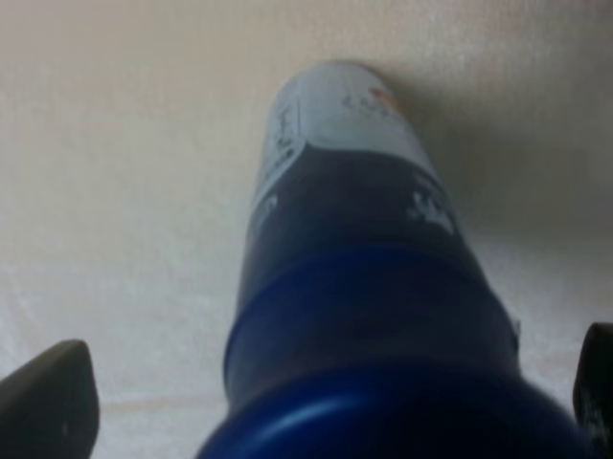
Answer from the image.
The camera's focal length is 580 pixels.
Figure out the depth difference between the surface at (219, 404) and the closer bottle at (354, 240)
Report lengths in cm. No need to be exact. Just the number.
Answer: 19
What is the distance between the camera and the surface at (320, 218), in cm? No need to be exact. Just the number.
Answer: 10
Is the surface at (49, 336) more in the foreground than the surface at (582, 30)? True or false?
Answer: False.
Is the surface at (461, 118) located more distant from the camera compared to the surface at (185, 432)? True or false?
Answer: False.
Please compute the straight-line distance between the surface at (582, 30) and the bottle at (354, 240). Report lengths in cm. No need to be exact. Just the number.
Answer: 17
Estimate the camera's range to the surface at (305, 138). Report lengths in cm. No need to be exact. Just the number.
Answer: 13
